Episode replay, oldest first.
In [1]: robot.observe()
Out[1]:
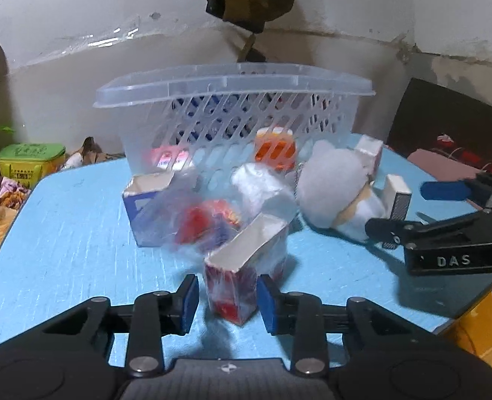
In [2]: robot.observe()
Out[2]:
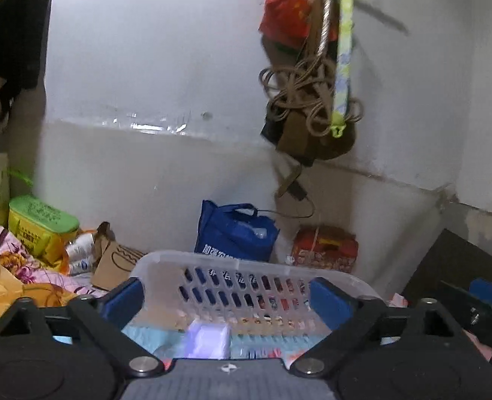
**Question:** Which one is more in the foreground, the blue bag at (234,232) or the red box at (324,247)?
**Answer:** the blue bag

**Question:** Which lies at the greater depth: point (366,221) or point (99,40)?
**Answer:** point (366,221)

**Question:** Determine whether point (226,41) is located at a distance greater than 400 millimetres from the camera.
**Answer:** yep

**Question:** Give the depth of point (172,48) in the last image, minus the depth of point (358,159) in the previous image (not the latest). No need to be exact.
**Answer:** 597 millimetres

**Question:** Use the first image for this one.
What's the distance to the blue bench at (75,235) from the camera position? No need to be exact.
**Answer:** ~234 millimetres

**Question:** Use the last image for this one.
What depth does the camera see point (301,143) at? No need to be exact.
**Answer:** ~732 millimetres

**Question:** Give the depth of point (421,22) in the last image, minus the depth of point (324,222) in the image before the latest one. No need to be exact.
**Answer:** 648 millimetres

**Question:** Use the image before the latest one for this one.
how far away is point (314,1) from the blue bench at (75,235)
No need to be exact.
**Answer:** ~1143 millimetres

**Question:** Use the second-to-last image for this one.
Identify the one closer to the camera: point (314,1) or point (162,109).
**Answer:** point (162,109)

